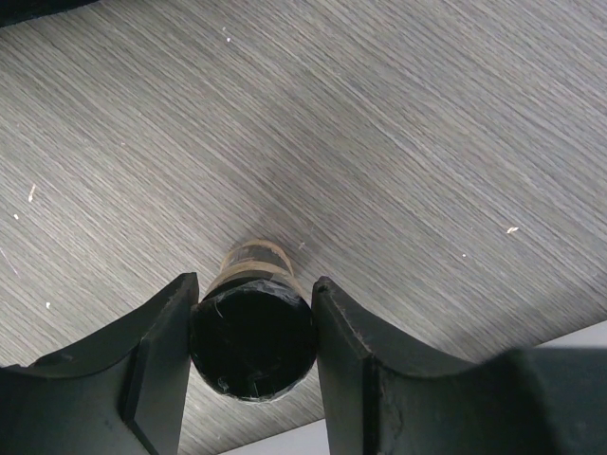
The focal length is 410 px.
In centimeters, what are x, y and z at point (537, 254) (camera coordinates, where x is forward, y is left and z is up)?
(23.3, -12.5, -1.5)

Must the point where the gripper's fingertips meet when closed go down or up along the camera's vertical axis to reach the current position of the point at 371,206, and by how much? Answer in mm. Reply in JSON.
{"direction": "up", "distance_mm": 31}

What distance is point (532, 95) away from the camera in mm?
228

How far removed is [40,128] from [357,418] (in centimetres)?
23.8

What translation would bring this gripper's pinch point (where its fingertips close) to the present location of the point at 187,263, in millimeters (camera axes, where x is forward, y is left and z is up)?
(82, 48, -1)

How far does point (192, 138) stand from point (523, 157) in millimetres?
179

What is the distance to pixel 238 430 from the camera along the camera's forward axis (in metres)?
0.236

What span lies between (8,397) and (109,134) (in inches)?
8.46

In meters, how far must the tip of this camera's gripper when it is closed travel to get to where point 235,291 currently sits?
0.024

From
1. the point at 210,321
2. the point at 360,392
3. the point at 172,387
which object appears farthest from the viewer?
the point at 210,321

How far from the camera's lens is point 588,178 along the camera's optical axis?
0.231m

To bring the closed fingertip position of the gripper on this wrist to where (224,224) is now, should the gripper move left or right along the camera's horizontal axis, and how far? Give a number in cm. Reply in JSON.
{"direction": "left", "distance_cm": 2.6}

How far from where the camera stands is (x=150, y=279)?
0.230 metres

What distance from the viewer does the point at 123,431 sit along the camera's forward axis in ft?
0.216

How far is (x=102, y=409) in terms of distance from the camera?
2.26 inches

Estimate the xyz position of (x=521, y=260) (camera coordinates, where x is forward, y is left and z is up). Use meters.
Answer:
(0.233, -0.117, -0.018)

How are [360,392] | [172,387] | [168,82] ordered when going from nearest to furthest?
1. [360,392]
2. [172,387]
3. [168,82]

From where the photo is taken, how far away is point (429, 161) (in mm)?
229

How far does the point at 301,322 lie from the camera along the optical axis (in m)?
0.128

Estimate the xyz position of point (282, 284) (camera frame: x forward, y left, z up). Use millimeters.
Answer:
(131, 7, -18)

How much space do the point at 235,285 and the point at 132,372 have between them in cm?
5.7

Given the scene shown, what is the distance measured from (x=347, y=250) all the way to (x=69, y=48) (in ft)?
0.641

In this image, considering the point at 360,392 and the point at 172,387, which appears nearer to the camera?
the point at 360,392

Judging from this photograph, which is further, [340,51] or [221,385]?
[340,51]

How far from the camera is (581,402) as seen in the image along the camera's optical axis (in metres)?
0.033

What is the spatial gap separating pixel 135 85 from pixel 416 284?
7.59 inches

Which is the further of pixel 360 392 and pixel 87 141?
pixel 87 141
